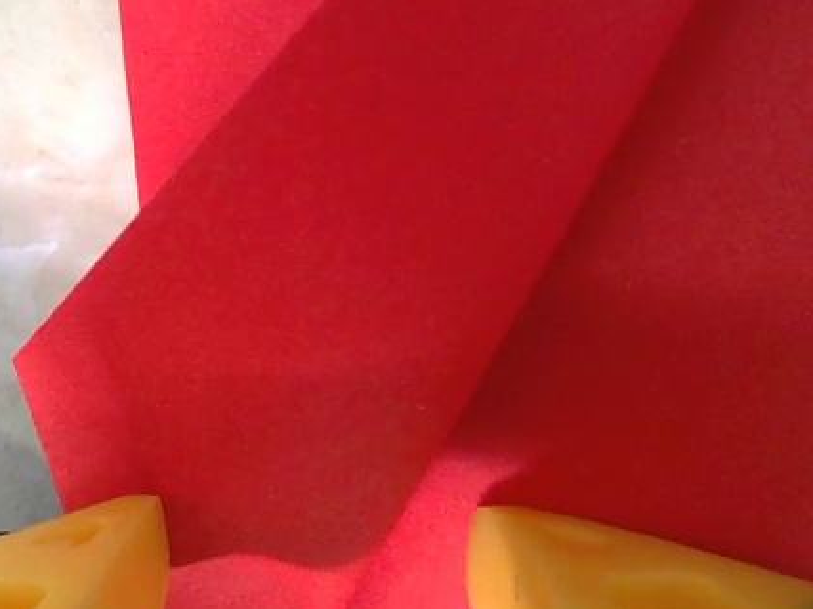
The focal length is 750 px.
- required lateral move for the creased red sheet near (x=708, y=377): right
